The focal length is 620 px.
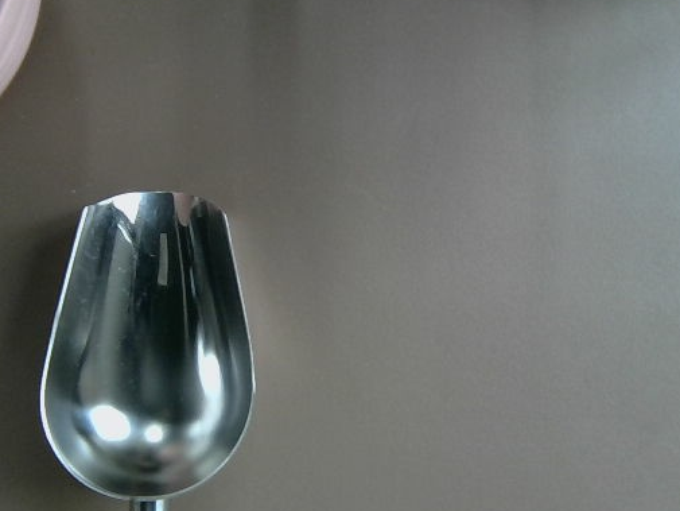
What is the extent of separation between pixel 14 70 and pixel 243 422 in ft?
0.622

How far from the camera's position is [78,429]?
28.4cm

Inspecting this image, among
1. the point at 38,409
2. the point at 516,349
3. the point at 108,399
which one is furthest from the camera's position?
the point at 516,349

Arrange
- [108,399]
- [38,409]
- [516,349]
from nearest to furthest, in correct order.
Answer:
[108,399], [38,409], [516,349]

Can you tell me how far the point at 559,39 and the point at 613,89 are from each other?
0.041 meters

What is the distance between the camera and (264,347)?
33.3cm

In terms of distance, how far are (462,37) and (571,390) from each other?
0.674 ft

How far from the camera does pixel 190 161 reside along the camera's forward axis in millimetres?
330

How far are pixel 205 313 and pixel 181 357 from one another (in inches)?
0.98

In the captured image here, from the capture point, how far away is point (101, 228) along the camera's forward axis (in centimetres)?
30.2

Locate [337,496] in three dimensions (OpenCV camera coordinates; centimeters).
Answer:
(-0.1, 13.2, 33.6)

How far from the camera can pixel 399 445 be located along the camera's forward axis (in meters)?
0.341

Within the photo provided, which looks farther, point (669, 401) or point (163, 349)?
point (669, 401)

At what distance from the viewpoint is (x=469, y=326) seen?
34.7cm

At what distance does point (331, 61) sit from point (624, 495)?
293 millimetres

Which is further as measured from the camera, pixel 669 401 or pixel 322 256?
pixel 669 401

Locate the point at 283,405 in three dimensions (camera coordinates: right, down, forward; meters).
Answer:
(-0.031, 0.081, 0.334)

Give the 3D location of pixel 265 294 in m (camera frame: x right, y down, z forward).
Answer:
(-0.040, 0.021, 0.333)

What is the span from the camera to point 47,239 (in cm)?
32.0

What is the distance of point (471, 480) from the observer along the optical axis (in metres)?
0.345

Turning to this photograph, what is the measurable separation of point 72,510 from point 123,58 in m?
0.239

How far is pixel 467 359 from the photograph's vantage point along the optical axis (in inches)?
13.64
